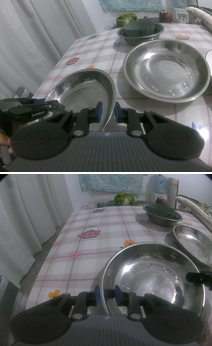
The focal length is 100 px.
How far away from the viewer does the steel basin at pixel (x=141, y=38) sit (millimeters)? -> ~256 millimetres.
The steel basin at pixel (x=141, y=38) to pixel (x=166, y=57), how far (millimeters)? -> ~90 millimetres.
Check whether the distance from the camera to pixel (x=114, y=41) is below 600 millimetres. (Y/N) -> Y.
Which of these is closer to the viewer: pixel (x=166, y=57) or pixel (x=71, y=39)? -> Pixel (x=166, y=57).
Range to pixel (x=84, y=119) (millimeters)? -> ~74 millimetres.
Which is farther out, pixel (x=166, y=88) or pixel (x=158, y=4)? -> Pixel (x=158, y=4).
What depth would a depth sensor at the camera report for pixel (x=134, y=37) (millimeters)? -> ~285 millimetres.
